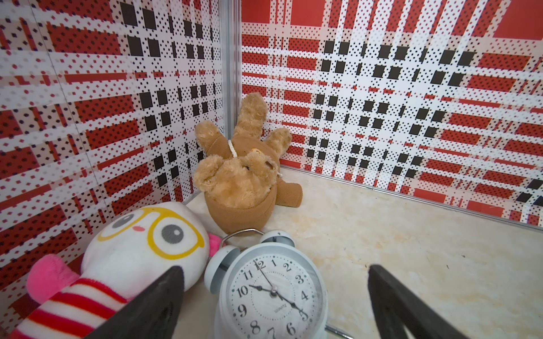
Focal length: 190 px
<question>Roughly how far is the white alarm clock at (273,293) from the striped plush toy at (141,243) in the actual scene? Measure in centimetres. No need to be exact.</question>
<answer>14 centimeters.</answer>
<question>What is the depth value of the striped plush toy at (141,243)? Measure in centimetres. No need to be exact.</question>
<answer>18 centimeters.</answer>
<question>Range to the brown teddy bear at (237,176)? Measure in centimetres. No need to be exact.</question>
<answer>26 centimeters.</answer>
